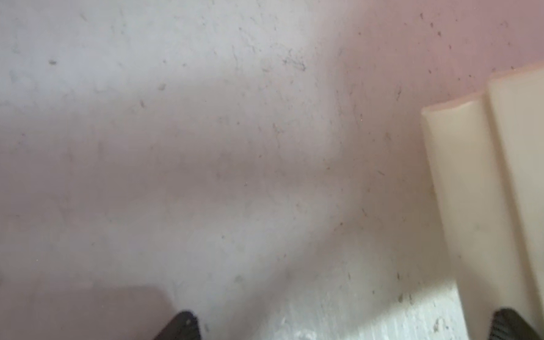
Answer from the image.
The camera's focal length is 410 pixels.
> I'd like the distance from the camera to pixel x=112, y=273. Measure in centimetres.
10.4 cm.
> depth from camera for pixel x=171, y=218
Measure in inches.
4.3 in.
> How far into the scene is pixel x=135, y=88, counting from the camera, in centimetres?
10.5 cm.
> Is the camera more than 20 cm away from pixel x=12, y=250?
No.
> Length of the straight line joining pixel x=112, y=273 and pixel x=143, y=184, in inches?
0.7 in.
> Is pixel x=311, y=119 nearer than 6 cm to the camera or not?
No.
